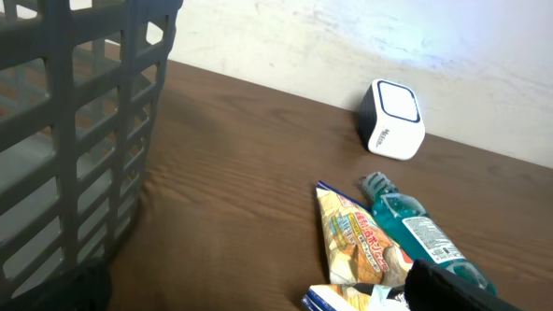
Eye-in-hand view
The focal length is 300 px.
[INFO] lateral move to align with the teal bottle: 16.0 cm to the right.
